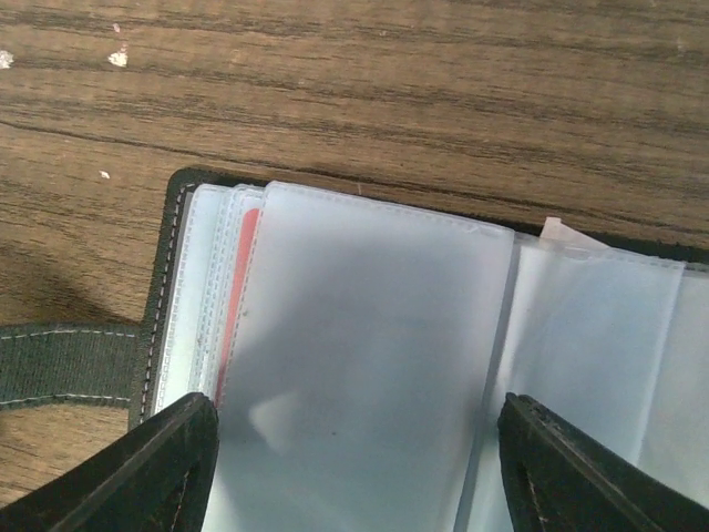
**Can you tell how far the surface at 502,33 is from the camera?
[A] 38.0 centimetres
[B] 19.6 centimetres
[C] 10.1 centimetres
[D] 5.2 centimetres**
C

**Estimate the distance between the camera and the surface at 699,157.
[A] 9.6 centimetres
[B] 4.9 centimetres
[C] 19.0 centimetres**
A

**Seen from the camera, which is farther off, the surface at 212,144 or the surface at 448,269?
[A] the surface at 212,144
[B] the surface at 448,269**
A

